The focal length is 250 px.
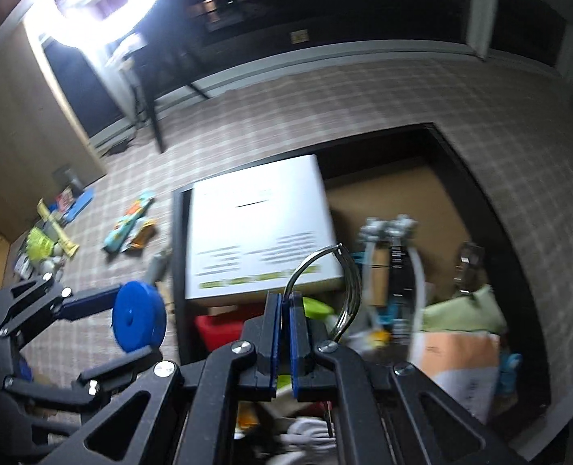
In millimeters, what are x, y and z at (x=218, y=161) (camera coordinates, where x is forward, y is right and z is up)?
(342, -98, 102)

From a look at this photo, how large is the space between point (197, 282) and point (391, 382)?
167 millimetres

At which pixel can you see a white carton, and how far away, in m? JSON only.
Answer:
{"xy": [259, 234], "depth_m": 0.201}

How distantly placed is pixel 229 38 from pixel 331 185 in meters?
0.381

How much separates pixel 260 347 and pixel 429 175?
28.9 centimetres

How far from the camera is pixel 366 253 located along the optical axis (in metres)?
0.213

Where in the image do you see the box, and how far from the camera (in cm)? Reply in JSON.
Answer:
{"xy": [498, 222], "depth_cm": 17.8}

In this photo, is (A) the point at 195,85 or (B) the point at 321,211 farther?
(A) the point at 195,85

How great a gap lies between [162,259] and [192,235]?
93 mm

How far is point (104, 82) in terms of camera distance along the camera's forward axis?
1.072 feet

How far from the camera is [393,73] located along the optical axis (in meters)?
0.387

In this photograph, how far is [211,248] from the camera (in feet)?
0.670

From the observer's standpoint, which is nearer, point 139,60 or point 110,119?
point 139,60

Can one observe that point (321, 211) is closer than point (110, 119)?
Yes

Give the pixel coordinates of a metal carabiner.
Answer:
(343, 282)

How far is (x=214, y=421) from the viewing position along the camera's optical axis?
0.150 ft

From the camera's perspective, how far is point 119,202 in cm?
35.3

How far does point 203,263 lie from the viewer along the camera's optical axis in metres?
0.199

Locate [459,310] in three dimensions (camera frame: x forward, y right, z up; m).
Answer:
(0.158, 0.139, -0.063)

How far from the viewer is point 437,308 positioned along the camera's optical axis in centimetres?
16.0
